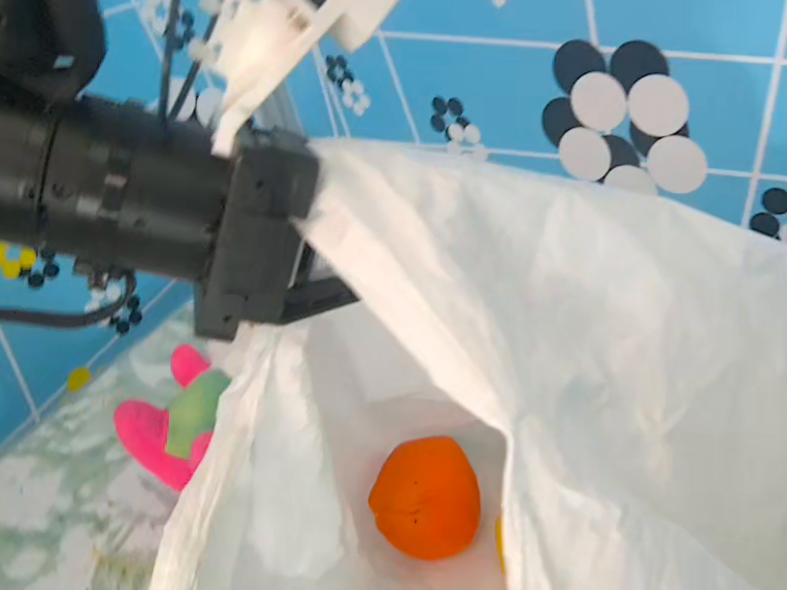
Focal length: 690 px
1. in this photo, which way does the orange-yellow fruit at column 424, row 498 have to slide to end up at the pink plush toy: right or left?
left
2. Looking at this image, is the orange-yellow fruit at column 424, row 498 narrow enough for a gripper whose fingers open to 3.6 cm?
no
